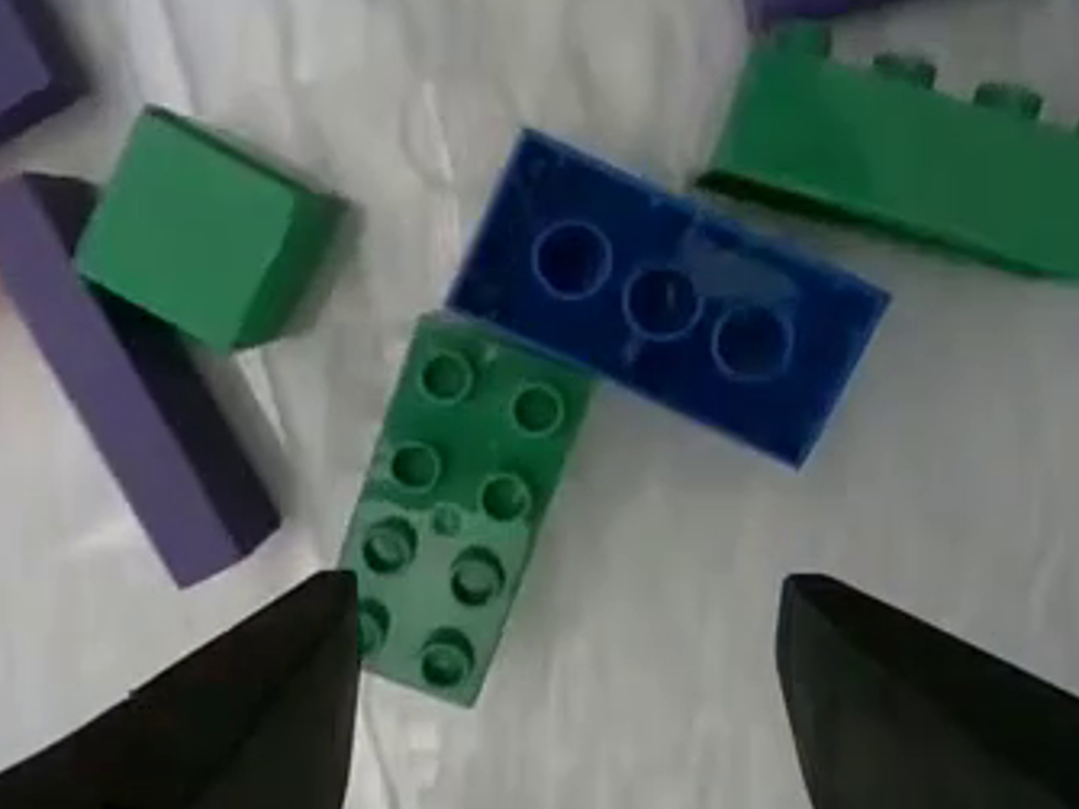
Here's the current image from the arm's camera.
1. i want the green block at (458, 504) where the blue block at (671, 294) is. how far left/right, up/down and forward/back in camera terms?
0.034 meters right, then 0.034 meters up, then 0.010 meters back
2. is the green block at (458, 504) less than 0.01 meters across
no
